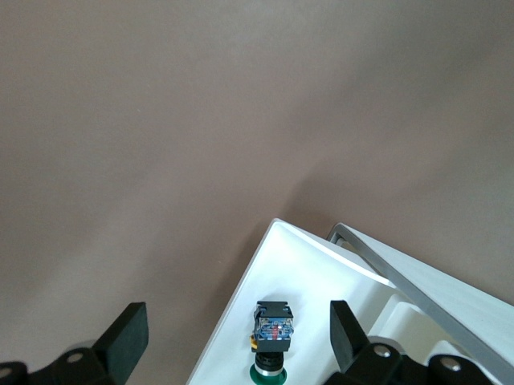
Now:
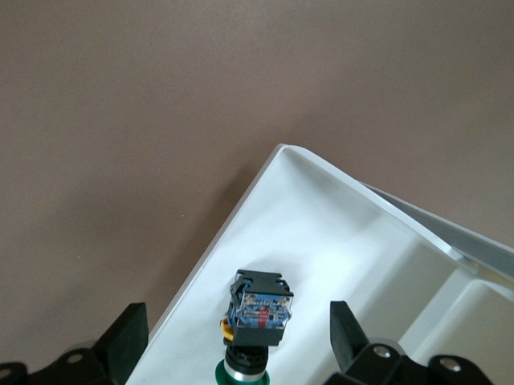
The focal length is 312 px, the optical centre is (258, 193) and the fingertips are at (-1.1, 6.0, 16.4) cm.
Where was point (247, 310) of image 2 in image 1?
[264, 328]
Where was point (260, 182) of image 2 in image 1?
[263, 246]
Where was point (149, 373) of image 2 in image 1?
[207, 374]
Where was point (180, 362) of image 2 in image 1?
[226, 366]
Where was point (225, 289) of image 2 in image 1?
[250, 315]
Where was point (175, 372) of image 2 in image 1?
[224, 373]
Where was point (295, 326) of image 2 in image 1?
[303, 338]
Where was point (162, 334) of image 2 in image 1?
[212, 348]
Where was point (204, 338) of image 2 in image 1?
[240, 349]
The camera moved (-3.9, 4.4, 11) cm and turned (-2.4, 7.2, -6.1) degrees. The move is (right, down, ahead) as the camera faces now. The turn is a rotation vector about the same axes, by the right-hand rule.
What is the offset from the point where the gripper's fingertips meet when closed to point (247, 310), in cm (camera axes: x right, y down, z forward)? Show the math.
In image 1: (264, 328)
Lens distortion: small
With the camera's turn undone = (264, 328) rotated by (2.4, -7.2, 6.1) degrees = (211, 312)
Parallax in x = 211 - 247 = -36 px
Pixels from centre = 211 - 258 = -47 px
Depth = (focal length * move right - pixels from centre * move ahead) / parallax = (312 * (-3.9) - (-47) * 11) / (-36) = (-1216.8 - (-517)) / (-36) = -699.8 / (-36) = 19.4 cm
Right of the camera = (x - centre x) * depth / focal length = (247 - 258) * 19.4 / 312 = -0.7 cm
Down from the camera = (y - centre y) * depth / focal length = (310 - 193) * 19.4 / 312 = 7.3 cm
From the fingertips = (right, down, depth) - fingertips = (-0.7, 7.3, 19.4) - (-1.1, 6.0, 16.4) = (0.4, 1.3, 3.0) cm
Between the fingers? no
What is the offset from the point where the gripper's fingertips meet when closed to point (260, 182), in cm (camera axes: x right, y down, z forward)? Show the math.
In image 1: (263, 246)
Lens distortion: small
With the camera's turn undone = (263, 246) rotated by (2.4, -7.2, 6.1) degrees = (219, 231)
Parallax in y = 231 - 182 = 49 px
Pixels from centre = 231 - 193 = 38 px
Depth = (focal length * move down - pixels from centre * move ahead) / parallax = (312 * 4.4 - 38 * 11) / 49 = (1372.8 - 418) / 49 = 954.8 / 49 = 19.5 cm
Right of the camera = (x - centre x) * depth / focal length = (260 - 258) * 19.5 / 312 = 0.1 cm
Down from the camera = (y - centre y) * depth / focal length = (182 - 193) * 19.5 / 312 = -0.7 cm
From the fingertips = (right, down, depth) - fingertips = (0.1, -0.7, 19.5) - (-1.1, 6.0, 16.4) = (1.2, -6.7, 3.1) cm
Between the fingers? no
